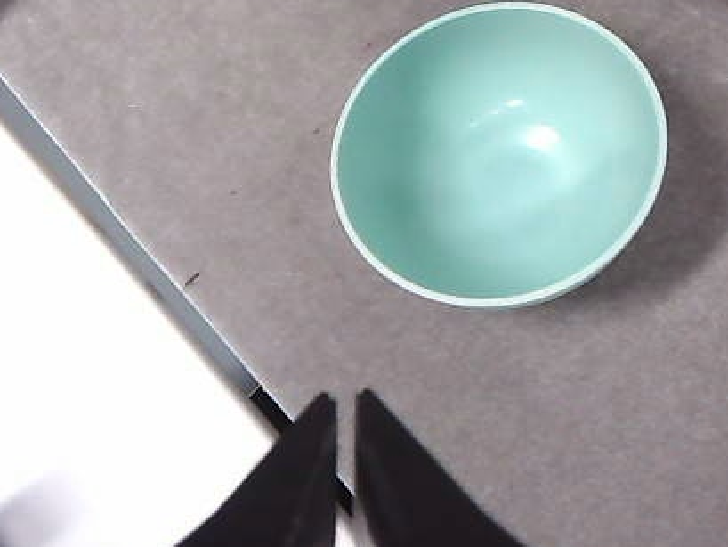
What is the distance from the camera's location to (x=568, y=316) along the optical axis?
1.047 ft

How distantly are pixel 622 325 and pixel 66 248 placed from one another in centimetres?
26.7

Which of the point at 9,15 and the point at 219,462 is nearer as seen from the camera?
the point at 219,462

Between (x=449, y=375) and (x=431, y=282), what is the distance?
0.045 metres

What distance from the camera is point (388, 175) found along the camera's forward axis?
0.336 meters

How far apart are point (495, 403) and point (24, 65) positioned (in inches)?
12.79

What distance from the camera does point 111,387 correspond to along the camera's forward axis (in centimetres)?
37.2

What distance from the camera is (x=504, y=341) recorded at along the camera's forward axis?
1.063 feet

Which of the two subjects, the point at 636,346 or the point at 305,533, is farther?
the point at 636,346

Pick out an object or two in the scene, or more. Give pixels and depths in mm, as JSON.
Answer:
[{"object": "teal bowl", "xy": [501, 152], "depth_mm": 343}]

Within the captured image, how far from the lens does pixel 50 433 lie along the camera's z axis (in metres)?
0.374

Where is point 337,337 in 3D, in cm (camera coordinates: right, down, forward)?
(-1.1, 2.7, 34.6)

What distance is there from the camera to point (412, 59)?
0.325 meters

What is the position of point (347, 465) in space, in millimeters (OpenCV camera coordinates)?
(-7, 77, 327)

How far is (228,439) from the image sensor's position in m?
0.347

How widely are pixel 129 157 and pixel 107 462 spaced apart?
150 mm

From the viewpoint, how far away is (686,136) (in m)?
0.325

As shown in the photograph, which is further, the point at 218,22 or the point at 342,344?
the point at 218,22
